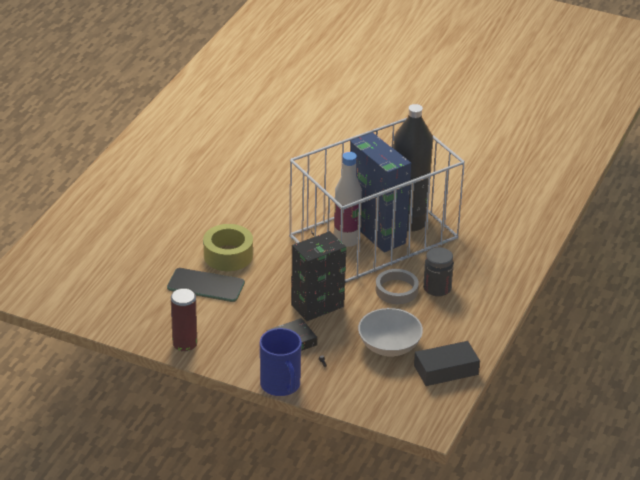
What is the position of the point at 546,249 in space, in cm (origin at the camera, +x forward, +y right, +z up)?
(407.4, 51.5, -2.2)

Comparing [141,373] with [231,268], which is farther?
[141,373]

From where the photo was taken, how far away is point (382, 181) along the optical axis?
3.948 m

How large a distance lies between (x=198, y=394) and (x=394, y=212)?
911 mm

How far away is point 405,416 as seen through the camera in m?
3.632

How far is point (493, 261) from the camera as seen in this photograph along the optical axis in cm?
403.6

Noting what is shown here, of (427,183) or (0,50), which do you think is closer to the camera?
(427,183)

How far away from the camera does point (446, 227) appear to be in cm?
412.1

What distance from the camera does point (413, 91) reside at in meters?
4.582

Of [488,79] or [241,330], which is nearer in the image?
[241,330]

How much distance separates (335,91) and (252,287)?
814 mm

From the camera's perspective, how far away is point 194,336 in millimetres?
3759

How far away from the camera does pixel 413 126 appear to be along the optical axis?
3966mm

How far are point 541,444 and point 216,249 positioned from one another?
1.029 meters

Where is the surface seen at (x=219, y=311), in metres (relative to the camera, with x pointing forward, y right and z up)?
(3.881, -0.218, -0.155)

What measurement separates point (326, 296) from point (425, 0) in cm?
137.5

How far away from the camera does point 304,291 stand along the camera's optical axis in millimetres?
3818
